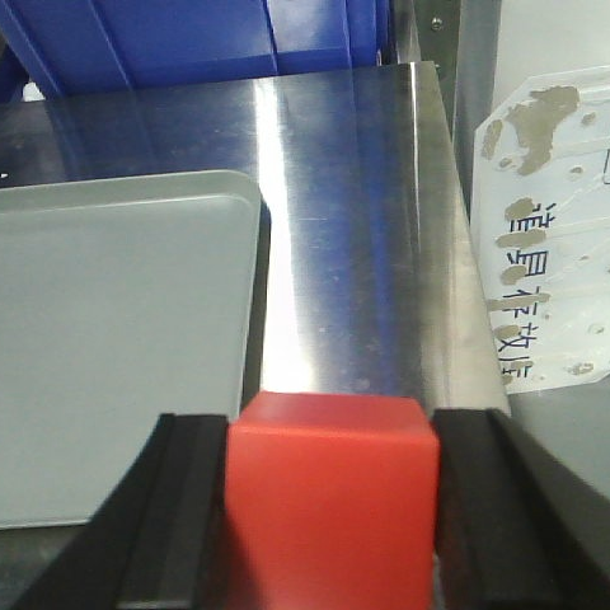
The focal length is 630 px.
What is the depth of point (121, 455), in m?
0.316
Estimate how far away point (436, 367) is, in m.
0.332
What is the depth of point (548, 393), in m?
1.206
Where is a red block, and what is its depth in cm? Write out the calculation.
Location: (331, 483)
Edges: (225, 500), (434, 506)
Span in pixels = √((434 − 225)² + (506 − 500)²) = 209 px
Physical span ≈ 3.2 cm
Distance = focal length × physical span / span in pixels = 630 × 3.2 / 209 = 9.6 cm
